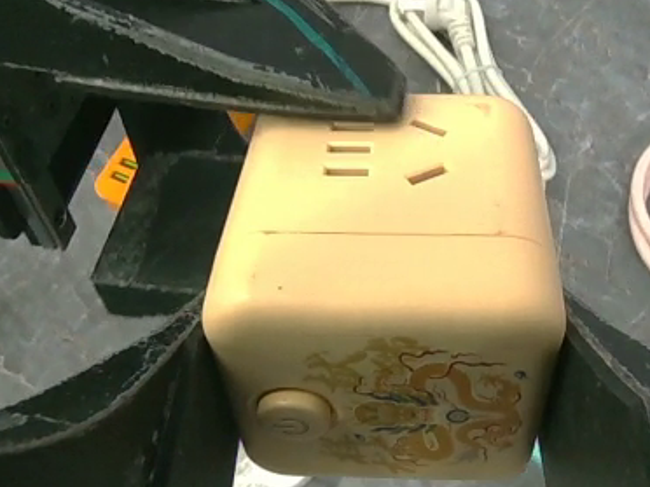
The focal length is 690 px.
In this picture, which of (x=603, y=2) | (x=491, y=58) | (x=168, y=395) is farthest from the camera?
(x=603, y=2)

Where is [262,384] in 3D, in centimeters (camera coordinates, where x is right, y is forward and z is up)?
(-1.0, 11.3, -2.3)

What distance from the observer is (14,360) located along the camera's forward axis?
0.411 meters

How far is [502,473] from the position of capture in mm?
124

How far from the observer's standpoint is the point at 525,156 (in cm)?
12.3

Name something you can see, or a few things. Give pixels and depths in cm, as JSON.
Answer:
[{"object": "cube", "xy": [383, 283], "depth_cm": 10.3}]

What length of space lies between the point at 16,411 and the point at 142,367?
0.017 m

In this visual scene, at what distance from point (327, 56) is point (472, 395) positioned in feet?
0.221

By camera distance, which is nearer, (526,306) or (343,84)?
(526,306)

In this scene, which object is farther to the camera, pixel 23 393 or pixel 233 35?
pixel 23 393

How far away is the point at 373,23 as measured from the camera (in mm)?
455

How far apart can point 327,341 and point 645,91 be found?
0.364m

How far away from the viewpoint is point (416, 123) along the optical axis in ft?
0.425

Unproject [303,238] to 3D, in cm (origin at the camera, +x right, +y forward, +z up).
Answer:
(-0.3, 11.0, 0.1)

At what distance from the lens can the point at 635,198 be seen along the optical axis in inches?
13.66

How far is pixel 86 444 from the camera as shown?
0.077 meters

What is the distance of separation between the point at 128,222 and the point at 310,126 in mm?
91

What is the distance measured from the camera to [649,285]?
348mm
